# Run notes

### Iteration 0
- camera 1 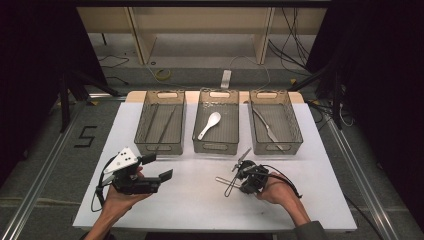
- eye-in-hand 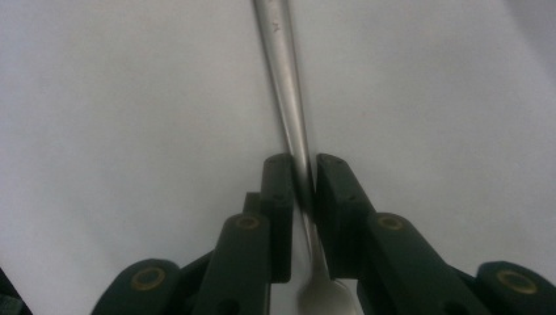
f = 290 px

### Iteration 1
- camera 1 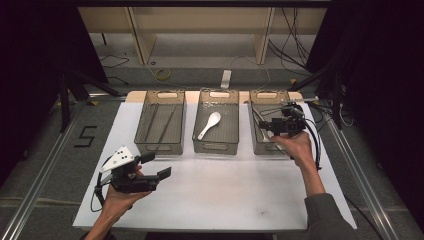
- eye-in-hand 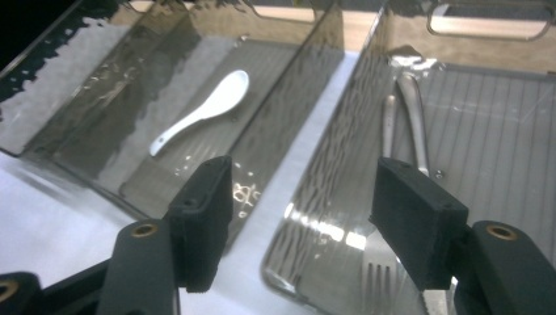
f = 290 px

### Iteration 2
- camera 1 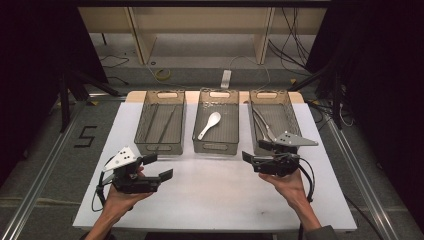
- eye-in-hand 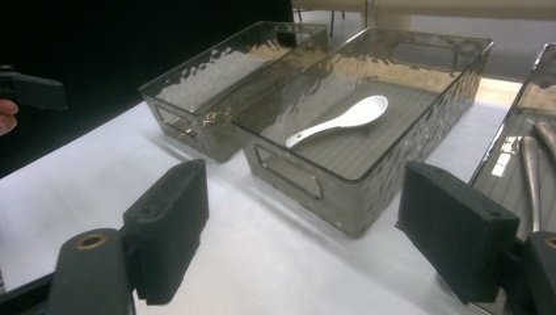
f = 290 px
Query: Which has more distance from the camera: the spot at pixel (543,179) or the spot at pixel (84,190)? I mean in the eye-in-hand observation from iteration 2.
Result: The spot at pixel (84,190).
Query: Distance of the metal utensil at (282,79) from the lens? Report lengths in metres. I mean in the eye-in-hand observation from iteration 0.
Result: 0.103 m.
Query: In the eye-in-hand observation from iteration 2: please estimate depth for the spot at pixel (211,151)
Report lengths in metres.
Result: 0.355 m.
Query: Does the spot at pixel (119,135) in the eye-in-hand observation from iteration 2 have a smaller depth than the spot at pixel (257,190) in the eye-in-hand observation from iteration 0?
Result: No.
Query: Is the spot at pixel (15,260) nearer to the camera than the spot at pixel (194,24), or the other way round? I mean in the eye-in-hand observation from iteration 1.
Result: The spot at pixel (15,260).
